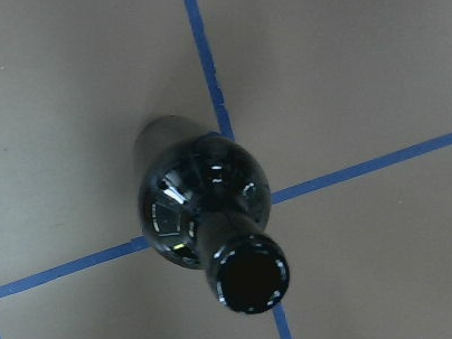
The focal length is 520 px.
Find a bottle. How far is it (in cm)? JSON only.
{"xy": [204, 196], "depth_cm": 25.0}
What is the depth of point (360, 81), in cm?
42.3
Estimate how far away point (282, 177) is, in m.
0.43
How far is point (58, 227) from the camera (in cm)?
43.0
